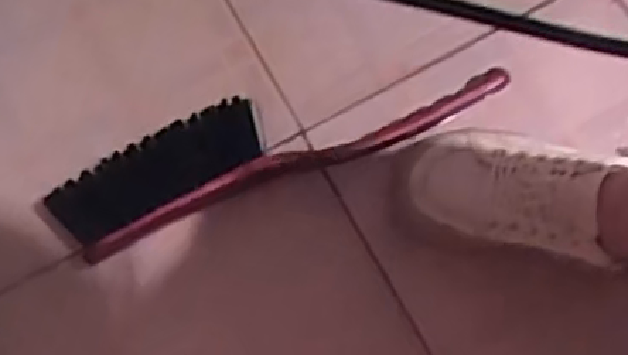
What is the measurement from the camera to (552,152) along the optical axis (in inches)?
26.67

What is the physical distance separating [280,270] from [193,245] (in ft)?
0.23

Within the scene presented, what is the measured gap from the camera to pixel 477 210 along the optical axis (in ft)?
2.16

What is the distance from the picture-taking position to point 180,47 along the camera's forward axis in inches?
28.43

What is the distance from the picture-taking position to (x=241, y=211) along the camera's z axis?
678 millimetres

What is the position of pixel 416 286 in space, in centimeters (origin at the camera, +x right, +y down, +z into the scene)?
(8.0, 8.5, 69.4)

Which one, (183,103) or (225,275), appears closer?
(225,275)

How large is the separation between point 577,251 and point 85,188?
372mm

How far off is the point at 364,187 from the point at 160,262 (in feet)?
0.56

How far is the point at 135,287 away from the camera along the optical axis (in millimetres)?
673

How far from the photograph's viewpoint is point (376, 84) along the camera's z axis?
2.561 ft

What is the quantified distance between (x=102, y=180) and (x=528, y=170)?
0.32 m

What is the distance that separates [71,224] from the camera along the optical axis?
26.79 inches

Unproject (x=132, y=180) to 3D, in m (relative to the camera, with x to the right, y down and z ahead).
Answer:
(-0.142, 0.002, 0.678)

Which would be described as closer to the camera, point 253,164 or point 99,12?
point 253,164

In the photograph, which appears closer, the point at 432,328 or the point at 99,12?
the point at 432,328

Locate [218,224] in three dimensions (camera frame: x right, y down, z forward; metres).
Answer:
(-0.074, 0.036, 0.674)

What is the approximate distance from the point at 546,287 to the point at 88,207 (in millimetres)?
365

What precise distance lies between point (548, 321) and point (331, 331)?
16.9 cm

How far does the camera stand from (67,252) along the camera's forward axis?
68.8cm

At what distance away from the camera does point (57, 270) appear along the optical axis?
0.69 meters
